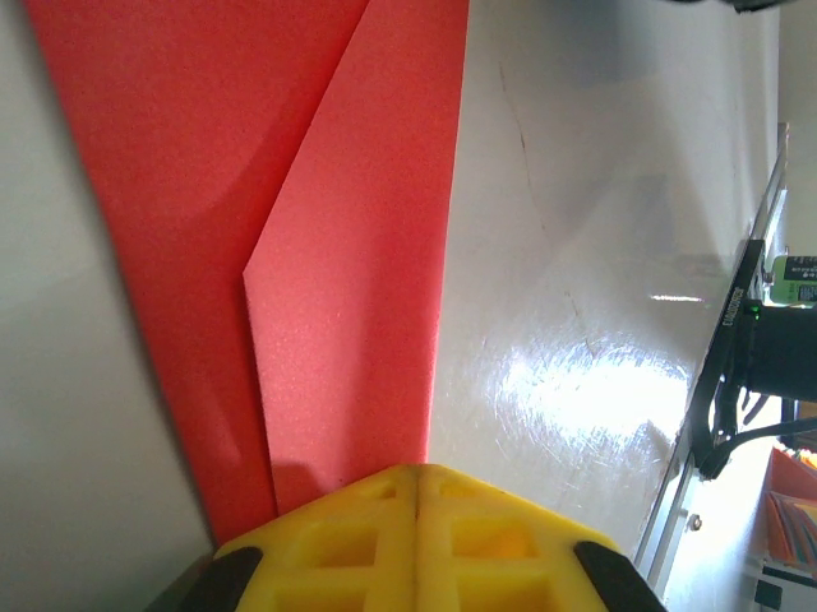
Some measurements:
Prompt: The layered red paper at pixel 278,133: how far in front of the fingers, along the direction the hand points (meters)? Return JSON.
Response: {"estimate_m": 0.005}

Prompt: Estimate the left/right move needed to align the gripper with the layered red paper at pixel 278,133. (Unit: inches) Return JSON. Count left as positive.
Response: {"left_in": 0.8}

